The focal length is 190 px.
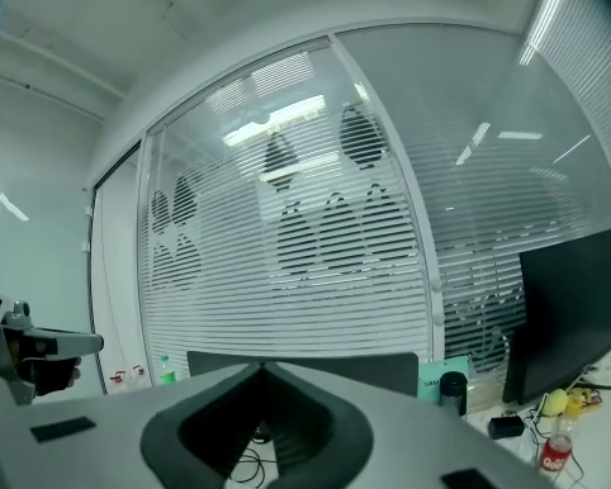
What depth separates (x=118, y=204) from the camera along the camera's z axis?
1.438m

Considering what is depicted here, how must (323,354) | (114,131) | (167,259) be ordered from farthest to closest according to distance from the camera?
(114,131)
(167,259)
(323,354)

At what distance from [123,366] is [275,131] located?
2380 millimetres

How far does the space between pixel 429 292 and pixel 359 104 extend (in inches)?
27.55

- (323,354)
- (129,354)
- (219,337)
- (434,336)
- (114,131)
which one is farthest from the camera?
(129,354)

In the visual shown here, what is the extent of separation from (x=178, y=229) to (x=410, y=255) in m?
0.948

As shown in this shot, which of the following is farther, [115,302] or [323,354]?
[115,302]

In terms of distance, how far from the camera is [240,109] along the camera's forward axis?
799mm

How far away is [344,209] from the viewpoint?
2.088 feet

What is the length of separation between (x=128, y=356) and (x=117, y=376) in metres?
0.301

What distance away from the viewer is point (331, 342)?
55.0 cm

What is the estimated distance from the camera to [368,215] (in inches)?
24.17

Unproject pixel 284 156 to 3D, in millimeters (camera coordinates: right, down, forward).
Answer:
(-72, -344, 718)

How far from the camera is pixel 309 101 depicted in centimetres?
72.9

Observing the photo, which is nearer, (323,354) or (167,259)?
(323,354)

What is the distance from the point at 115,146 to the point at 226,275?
1576 millimetres

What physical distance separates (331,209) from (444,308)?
1.464 feet

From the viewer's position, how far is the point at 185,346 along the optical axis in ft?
2.131

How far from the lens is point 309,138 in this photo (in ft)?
2.314

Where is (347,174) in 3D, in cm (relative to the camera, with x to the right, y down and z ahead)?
(14.9, -24.1, 65.4)

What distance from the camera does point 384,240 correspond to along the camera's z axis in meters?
0.585

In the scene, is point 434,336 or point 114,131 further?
point 114,131

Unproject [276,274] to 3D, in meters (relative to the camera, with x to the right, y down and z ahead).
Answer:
(-0.096, 0.102, 0.644)
